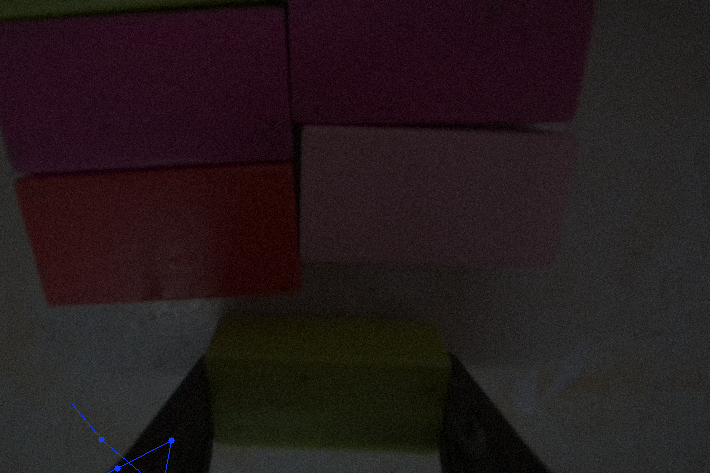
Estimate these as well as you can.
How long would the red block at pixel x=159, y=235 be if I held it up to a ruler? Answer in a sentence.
The estimate for the length of the red block at pixel x=159, y=235 is 61 millimeters.
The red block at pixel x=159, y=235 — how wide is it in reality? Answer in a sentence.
Edge to edge, the red block at pixel x=159, y=235 spans 30 millimeters.
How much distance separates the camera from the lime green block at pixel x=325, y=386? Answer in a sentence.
The camera sees the lime green block at pixel x=325, y=386 at a depth of 85 millimeters.
